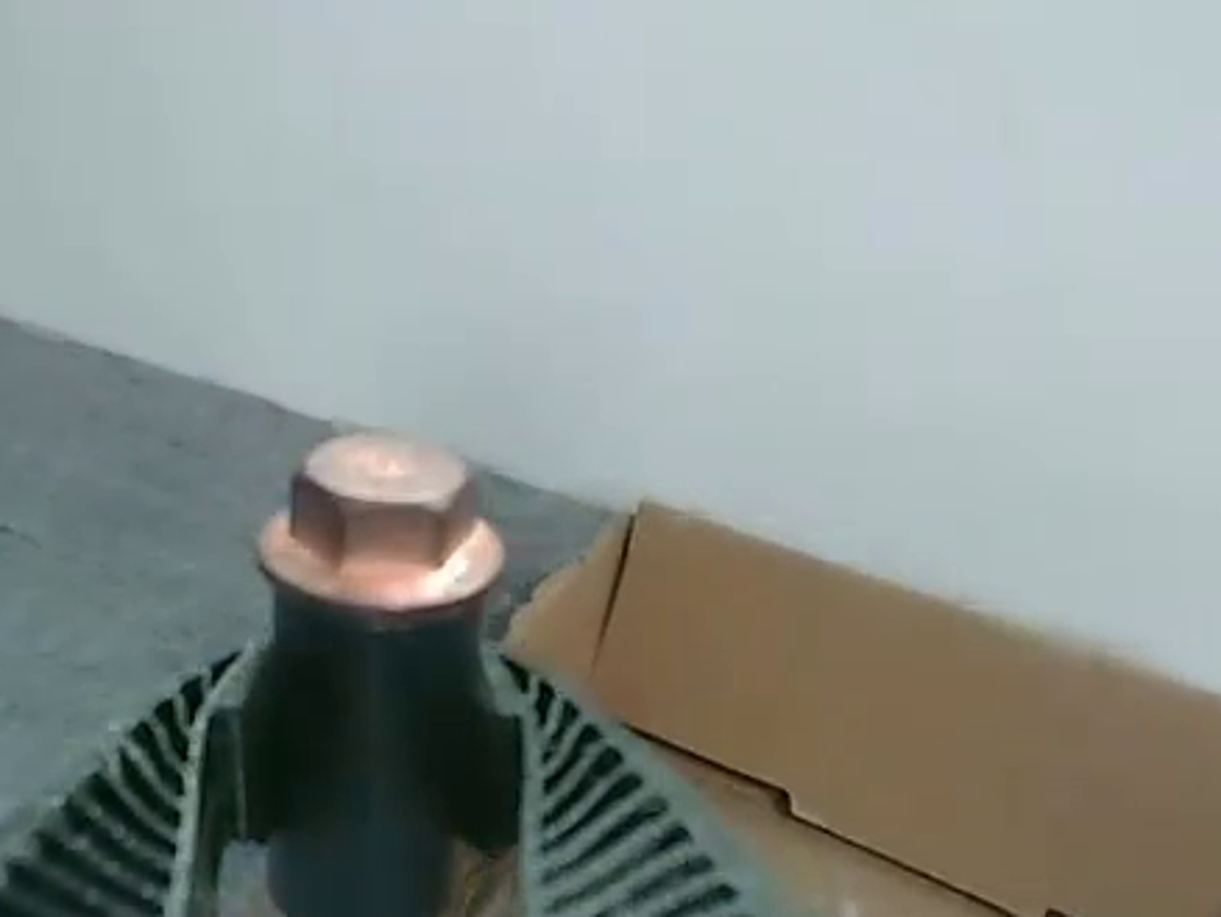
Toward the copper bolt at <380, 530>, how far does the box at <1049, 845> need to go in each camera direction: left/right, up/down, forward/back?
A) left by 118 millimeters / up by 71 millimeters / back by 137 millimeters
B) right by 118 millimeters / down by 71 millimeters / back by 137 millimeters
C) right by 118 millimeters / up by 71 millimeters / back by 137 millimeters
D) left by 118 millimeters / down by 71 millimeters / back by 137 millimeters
A) left by 118 millimeters / up by 71 millimeters / back by 137 millimeters

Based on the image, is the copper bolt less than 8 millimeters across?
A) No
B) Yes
A) No

